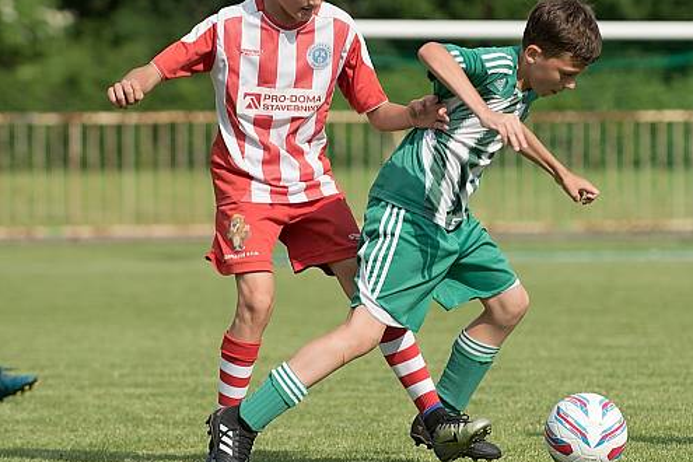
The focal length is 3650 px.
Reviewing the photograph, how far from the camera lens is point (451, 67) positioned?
1090cm

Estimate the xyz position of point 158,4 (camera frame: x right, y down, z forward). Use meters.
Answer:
(-3.59, -4.33, 69.78)

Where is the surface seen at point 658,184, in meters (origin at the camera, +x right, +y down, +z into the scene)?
(3.89, -0.59, 45.53)

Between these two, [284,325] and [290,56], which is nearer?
[290,56]

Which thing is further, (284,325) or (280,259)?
(280,259)

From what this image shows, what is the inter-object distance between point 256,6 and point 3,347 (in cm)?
954

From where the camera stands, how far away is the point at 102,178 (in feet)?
151

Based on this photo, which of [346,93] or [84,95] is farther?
[84,95]

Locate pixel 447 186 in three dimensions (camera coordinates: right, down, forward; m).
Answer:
(0.32, -0.14, 11.51)

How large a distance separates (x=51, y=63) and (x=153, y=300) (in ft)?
113

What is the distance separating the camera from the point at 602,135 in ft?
150

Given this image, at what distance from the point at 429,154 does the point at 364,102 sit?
0.53 metres

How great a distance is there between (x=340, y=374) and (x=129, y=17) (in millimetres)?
51074

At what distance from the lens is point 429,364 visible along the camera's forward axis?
18.3 m

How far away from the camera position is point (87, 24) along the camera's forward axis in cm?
6976

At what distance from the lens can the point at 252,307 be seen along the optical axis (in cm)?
1167

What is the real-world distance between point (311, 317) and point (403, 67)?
14.4m

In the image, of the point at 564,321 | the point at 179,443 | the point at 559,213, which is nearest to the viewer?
the point at 179,443

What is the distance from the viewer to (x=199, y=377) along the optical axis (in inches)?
692

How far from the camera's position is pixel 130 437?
44.2ft

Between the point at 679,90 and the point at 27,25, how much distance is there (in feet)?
66.8

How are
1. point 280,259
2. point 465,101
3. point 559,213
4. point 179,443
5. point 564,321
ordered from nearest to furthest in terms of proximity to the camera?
1. point 465,101
2. point 179,443
3. point 564,321
4. point 280,259
5. point 559,213

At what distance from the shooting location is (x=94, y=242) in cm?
4499
